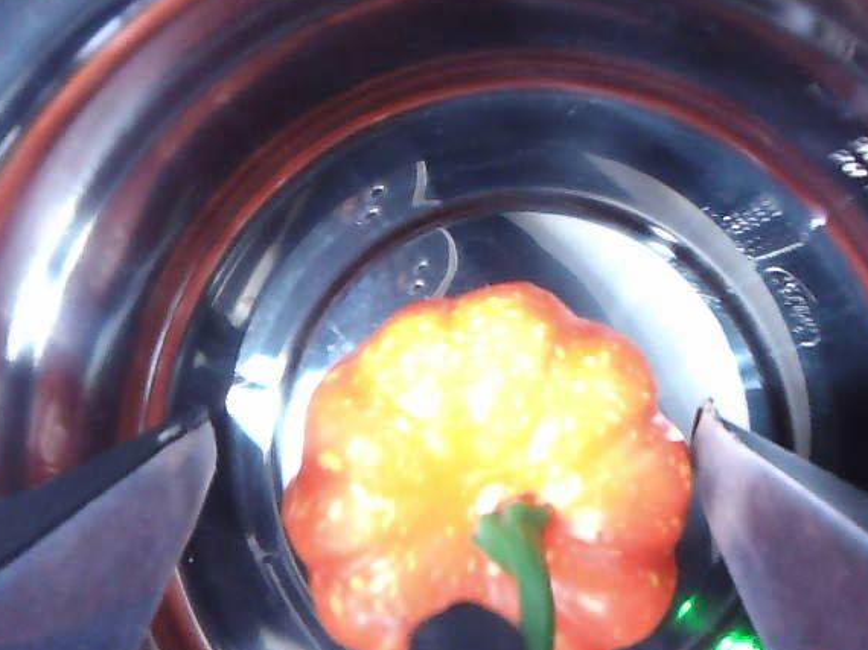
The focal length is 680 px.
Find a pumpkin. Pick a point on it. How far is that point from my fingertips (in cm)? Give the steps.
Where the fingertips would meet: pixel (454, 425), depth ≈ 13.4 cm
Pumpkin: pixel (489, 463), depth ≈ 11.7 cm
Ahead = object depth - fingertip depth = 11.7 - 13.4 = -1.7 cm
Right of the fingertips ≈ 0.6 cm
Down from the fingertips ≈ 0.3 cm
Total distance = sqrt(ahead^2 + right^2 + down^2) = sqrt((-1.7)^2 + 0.6^2 + 0.3^2) = 1.8 cm
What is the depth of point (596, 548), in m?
0.11
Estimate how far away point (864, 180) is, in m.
0.14
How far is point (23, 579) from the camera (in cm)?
6.8
